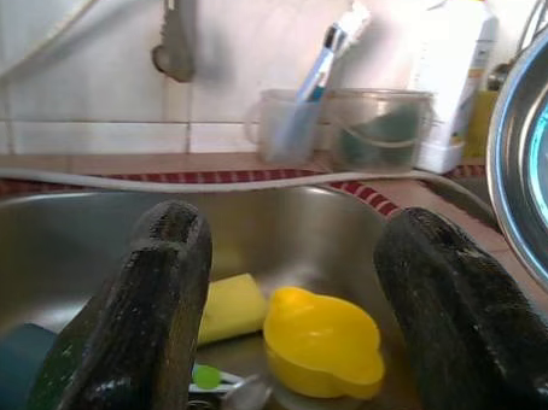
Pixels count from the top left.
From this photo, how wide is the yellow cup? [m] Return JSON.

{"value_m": 0.105}

